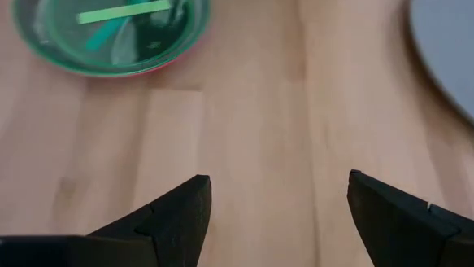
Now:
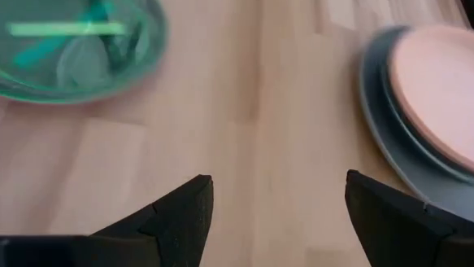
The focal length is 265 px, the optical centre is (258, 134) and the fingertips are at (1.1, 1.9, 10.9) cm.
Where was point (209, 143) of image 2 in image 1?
[263, 104]
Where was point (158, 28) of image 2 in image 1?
out of view
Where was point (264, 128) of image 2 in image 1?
[315, 84]
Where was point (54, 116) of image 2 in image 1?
[124, 90]
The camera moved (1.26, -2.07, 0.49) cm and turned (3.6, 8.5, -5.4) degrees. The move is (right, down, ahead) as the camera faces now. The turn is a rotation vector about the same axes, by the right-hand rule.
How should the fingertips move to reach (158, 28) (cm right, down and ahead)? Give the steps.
In image 1: out of view, so can't triangulate
Depth by eye ≈ 23.4 cm
Right of the camera = (x − centre x) × depth ÷ focal length = (158 − 258) × 23.4 ÷ 265 = -8.8 cm
Down from the camera = (y − centre y) × depth ÷ focal length = (28 − 134) × 23.4 ÷ 265 = -9.4 cm
Offset = (right, down, depth) − fingertips = (-8.8, -9.4, 23.4) − (1.1, 1.9, 10.9) = (-9.9, -11.3, 12.5) cm
Between the fingers? no
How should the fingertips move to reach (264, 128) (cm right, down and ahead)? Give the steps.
In image 1: (315, 84)
Lens distortion: small
Corrected for the turn = (315, 84) rotated by (-3.6, -8.5, 5.4) degrees = (278, 106)
Parallax in y = 106 − 128 = -22 px
Pixels from centre = 106 − 134 = -28 px
Depth = (focal length × move down − pixels from centre × move ahead) ÷ parallax = (265 × (-2.07) − (-28) × 0.49) ÷ (-22) = (-548.55 − (-13.72)) ÷ (-22) = -534.83 ÷ (-22) = 24.3 cm
Right of the camera = (x − centre x) × depth ÷ focal length = (264 − 258) × 24.3 ÷ 265 = 0.6 cm
Down from the camera = (y − centre y) × depth ÷ focal length = (128 − 134) × 24.3 ÷ 265 = -0.6 cm
Offset = (right, down, depth) − fingertips = (0.6, -0.6, 24.3) − (1.1, 1.9, 10.9) = (-0.5, -2.5, 13.4) cm
Between the fingers? no
